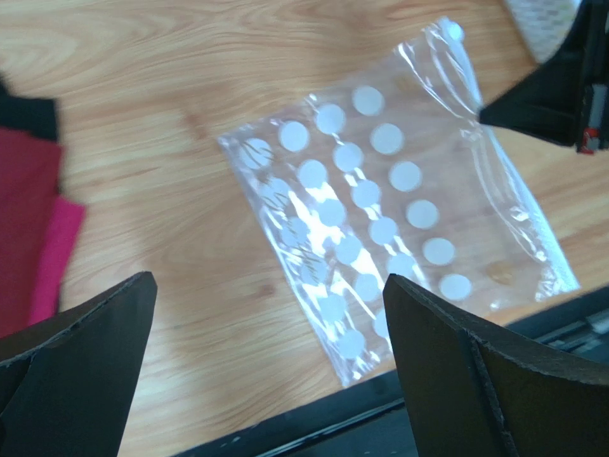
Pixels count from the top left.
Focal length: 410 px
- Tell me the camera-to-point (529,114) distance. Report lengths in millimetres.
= 334
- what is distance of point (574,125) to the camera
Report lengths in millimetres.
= 305
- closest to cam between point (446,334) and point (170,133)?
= point (446,334)
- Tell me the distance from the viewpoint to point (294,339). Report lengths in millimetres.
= 395
